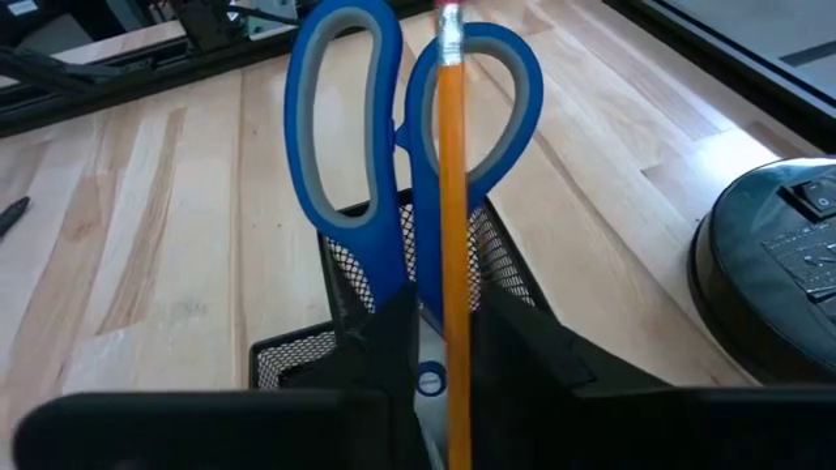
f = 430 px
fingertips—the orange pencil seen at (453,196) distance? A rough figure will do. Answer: ~3 cm
